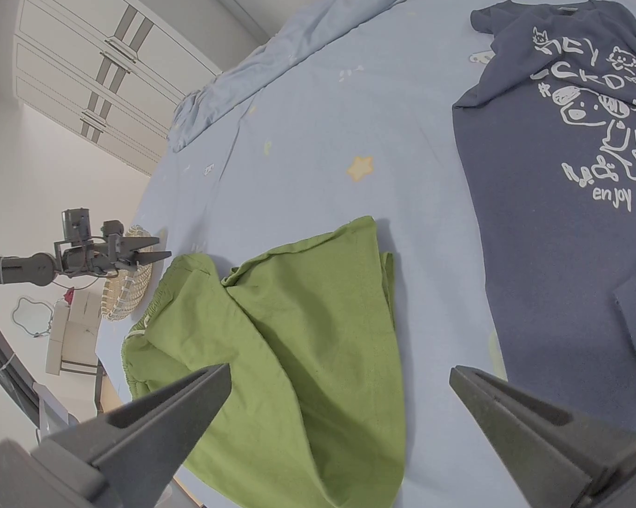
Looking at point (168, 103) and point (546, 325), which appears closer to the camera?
point (546, 325)

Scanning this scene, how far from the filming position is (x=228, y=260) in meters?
0.341

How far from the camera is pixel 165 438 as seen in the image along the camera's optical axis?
50 millimetres

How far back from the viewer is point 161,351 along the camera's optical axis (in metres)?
0.316

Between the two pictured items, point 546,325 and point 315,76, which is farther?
point 315,76

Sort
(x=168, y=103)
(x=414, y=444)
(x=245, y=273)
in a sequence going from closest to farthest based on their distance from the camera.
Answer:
(x=414, y=444), (x=245, y=273), (x=168, y=103)

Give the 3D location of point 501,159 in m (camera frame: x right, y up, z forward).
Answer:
(0.155, 0.081, 0.163)

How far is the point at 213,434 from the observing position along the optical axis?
0.229 m

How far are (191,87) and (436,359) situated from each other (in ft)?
5.504

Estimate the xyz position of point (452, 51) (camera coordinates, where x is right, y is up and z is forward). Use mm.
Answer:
(180, 281, 239)

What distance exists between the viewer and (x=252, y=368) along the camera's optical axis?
0.232 metres

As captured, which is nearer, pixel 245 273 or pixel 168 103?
pixel 245 273

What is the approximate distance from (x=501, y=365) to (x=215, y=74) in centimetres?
158.0

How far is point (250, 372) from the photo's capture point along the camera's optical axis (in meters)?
0.234

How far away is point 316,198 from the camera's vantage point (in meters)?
0.278

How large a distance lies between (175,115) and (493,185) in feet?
4.426

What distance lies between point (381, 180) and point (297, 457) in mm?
272

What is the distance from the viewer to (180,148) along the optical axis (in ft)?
2.924

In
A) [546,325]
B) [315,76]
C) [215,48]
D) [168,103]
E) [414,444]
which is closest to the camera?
[546,325]

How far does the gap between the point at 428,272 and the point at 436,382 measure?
0.266 feet

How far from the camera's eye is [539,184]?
5.41 inches

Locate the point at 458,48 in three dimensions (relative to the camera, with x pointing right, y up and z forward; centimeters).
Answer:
(18.8, 28.5, 23.4)

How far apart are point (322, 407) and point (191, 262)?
0.318m
